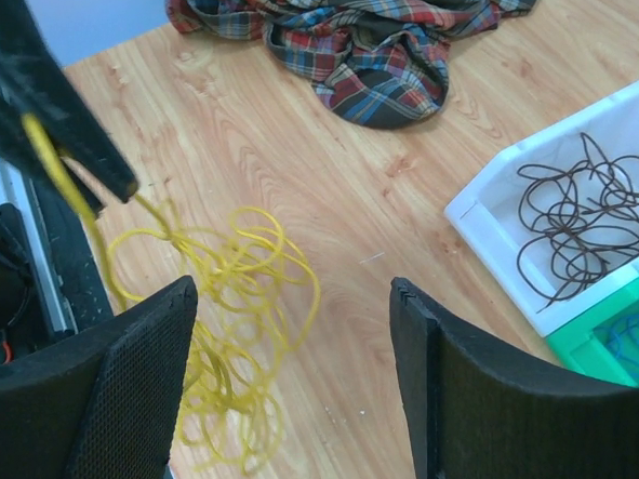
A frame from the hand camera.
In which lateral direction, left or right, does the plaid cloth located at (359, 27) sit relative to the gripper? Answer in a sentence.

It's right for the plaid cloth located at (359, 27).

In which lateral direction, left or right, does the white plastic bin located at (636, 122) sit relative to the gripper? Answer in a sentence.

It's right for the white plastic bin located at (636, 122).

Give me the depth of the white plastic bin located at (636, 122). Measure in cm. A rough figure will do. Answer in a sentence.

That's 37 centimetres.

How much approach distance remains between the fingertips and the plaid cloth located at (359, 27), in cm? A rough figure will do. Answer in a sentence.

The plaid cloth located at (359, 27) is 36 centimetres ahead.

